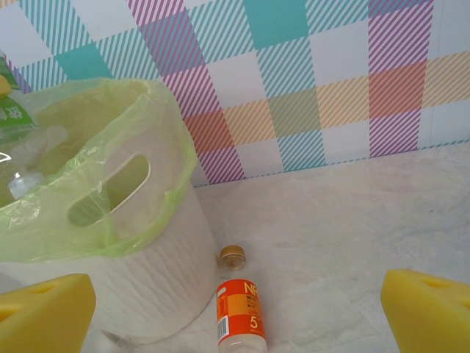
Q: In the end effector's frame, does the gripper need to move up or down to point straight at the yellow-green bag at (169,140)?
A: down
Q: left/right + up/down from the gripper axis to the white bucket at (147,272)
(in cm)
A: 10 cm left / 17 cm down
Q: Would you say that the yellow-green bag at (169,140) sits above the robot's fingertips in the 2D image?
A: yes
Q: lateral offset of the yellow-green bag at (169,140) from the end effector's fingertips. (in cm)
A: 7 cm left
